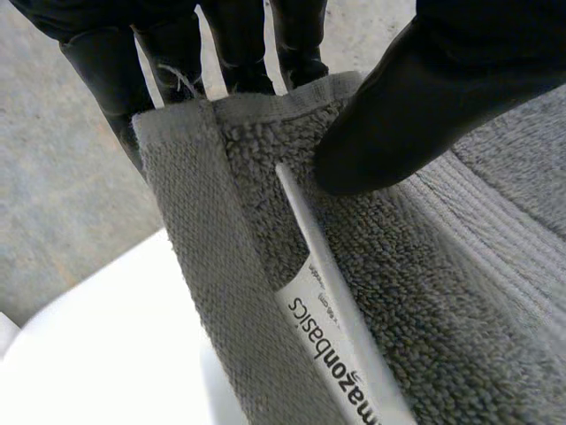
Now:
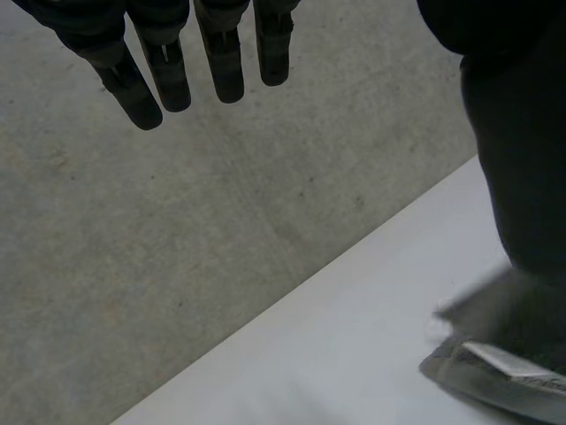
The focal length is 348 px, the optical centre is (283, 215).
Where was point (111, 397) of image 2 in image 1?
[121, 229]
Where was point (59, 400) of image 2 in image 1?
[66, 228]
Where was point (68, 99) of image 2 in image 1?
out of view
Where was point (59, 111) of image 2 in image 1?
out of view
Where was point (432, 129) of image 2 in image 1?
out of view
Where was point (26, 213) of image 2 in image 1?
out of view
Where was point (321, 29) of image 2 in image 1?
out of view
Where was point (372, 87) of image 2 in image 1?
out of view
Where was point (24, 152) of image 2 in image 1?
out of view
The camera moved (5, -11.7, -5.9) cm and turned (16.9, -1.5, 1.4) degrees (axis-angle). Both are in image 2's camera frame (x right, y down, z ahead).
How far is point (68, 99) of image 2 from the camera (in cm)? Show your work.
In image 1: out of view, so can't triangulate
Depth ≈ 57.0 cm
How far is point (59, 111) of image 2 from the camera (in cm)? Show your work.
In image 1: out of view, so can't triangulate
Depth ≈ 56.4 cm
